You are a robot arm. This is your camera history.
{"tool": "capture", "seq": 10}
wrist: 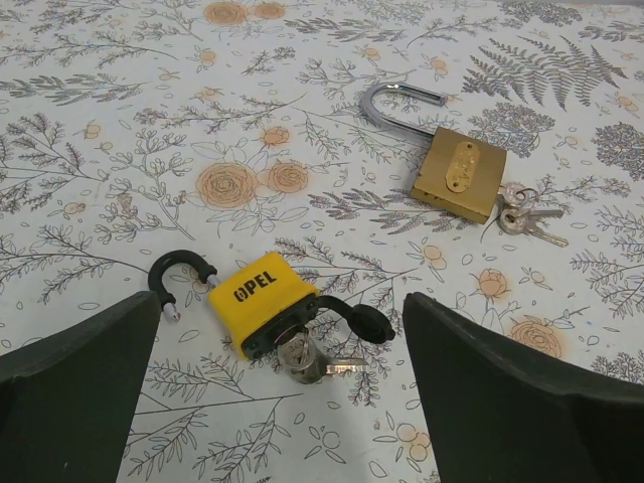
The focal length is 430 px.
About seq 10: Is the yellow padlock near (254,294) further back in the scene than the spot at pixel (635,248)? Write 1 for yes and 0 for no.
0
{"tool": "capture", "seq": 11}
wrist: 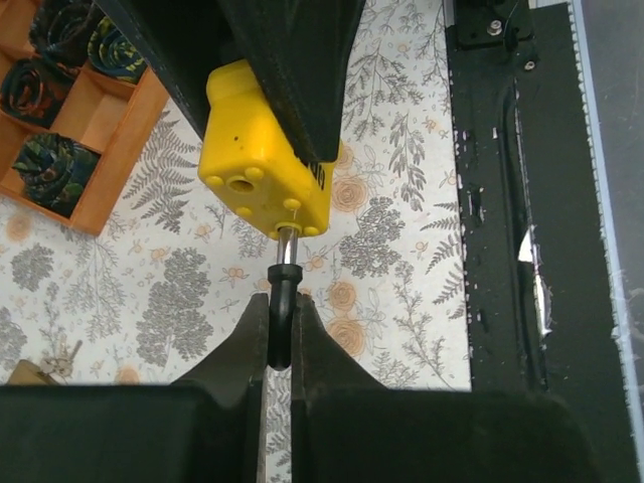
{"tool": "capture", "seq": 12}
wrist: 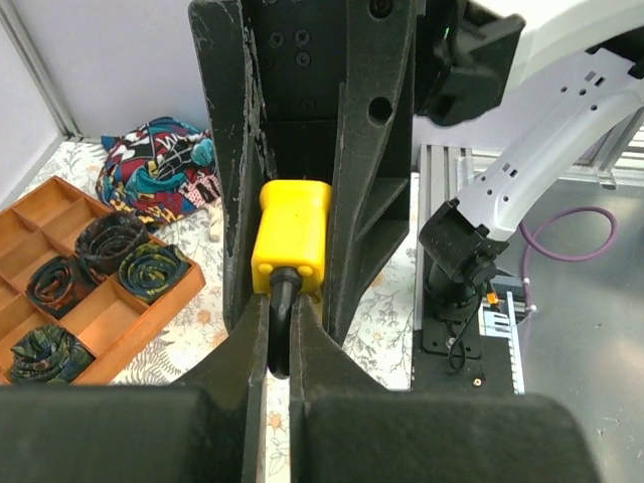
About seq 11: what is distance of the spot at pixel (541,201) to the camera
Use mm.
It's 419mm away.
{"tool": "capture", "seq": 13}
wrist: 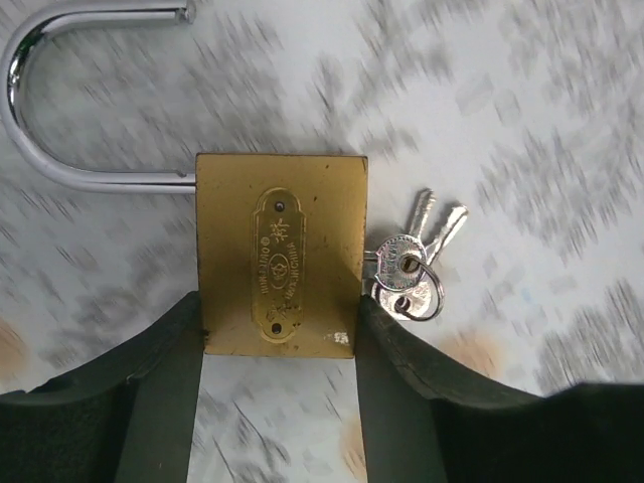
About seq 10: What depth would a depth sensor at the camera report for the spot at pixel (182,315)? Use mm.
It's roughly 227mm from the lens.
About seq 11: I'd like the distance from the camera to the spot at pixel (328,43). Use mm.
117mm, roughly.
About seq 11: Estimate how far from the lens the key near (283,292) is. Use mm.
The depth is 126mm.
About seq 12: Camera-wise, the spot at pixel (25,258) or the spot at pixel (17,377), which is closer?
Closer: the spot at pixel (17,377)
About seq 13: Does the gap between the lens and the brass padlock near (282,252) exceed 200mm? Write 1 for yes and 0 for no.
0
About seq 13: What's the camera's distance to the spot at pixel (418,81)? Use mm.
133mm from the camera.
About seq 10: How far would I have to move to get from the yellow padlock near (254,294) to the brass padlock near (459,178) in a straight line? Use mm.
Around 154mm, point to point.
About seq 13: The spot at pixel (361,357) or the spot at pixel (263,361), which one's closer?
The spot at pixel (361,357), by the look of it.
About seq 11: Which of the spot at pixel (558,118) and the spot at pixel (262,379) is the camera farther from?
The spot at pixel (558,118) lies farther out.
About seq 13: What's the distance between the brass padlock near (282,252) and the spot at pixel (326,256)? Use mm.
Best guess: 13mm.
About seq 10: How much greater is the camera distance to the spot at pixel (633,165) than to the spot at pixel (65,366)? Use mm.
My estimate is 250mm.
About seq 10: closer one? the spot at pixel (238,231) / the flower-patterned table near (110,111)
The spot at pixel (238,231).
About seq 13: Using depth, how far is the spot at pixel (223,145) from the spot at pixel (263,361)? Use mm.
About 79mm, straight-line.
